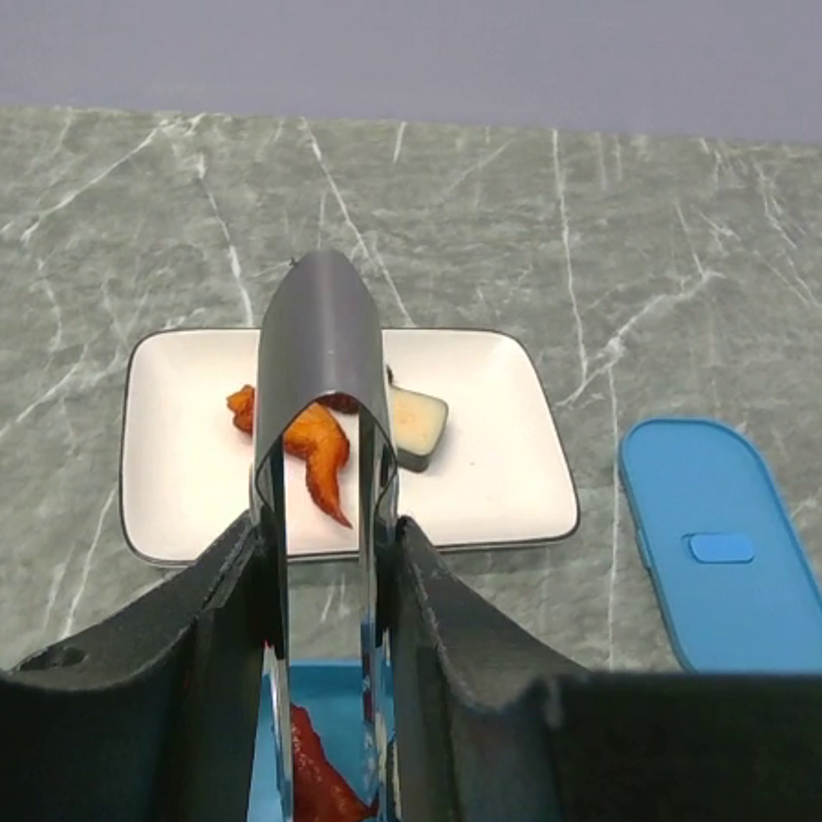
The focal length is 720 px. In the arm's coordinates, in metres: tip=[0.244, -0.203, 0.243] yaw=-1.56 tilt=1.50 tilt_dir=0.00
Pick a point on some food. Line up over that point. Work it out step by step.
Food: at (330, 806)
Spot straight below the gripper: (255, 763)
Error right in the picture ≈ 0.029 m
Error up in the picture ≈ -0.025 m
Picture right, in the arm's axes = (cos(yaw), sin(yaw)) = (cos(-1.56), sin(-1.56)) = (0.011, -1.000)
Picture up, in the arm's axes = (-sin(yaw), cos(yaw)) = (1.000, 0.011)
Move = error right × picture right + error up × picture up = 0.029 × (0.011, -1.000) + (-0.025) × (1.000, 0.011) = (-0.025, -0.029) m
Target = tip + move = (0.244, -0.203) + (-0.025, -0.029) = (0.219, -0.232) m
Distance to move = √((-0.025)² + (-0.029)²) = 0.038 m
Lined up before the move (within 0.02 m)? 0.038 ≥ 0.02, so no
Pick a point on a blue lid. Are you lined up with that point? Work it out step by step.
Blue lid: at (740, 595)
Spot straight below the gripper: (255, 763)
Error right in the picture ≈ 0.272 m
Error up in the picture ≈ 0.101 m
Picture right, in the arm's axes = (cos(yaw), sin(yaw)) = (cos(-1.56), sin(-1.56)) = (0.011, -1.000)
Picture up, in the arm's axes = (-sin(yaw), cos(yaw)) = (1.000, 0.011)
Move = error right × picture right + error up × picture up = 0.272 × (0.011, -1.000) + 0.101 × (1.000, 0.011) = (0.104, -0.271) m
Target = tip + move = (0.244, -0.203) + (0.104, -0.271) = (0.348, -0.474) m
Distance to move = √(0.104² + (-0.271)²) = 0.290 m
Lined up (within 0.02 m)? 0.290 ≥ 0.02, so no
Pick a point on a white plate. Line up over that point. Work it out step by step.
White plate: at (497, 486)
Spot straight below the gripper: (255, 763)
Error right in the picture ≈ 0.127 m
Error up in the picture ≈ 0.157 m
Picture right, in the arm's axes = (cos(yaw), sin(yaw)) = (cos(-1.56), sin(-1.56)) = (0.011, -1.000)
Picture up, in the arm's axes = (-sin(yaw), cos(yaw)) = (1.000, 0.011)
Move = error right × picture right + error up × picture up = 0.127 × (0.011, -1.000) + 0.157 × (1.000, 0.011) = (0.158, -0.125) m
Target = tip + move = (0.244, -0.203) + (0.158, -0.125) = (0.402, -0.328) m
Distance to move = √(0.158² + (-0.125)²) = 0.201 m
Lined up before the move (within 0.02 m)? 0.201 ≥ 0.02, so no
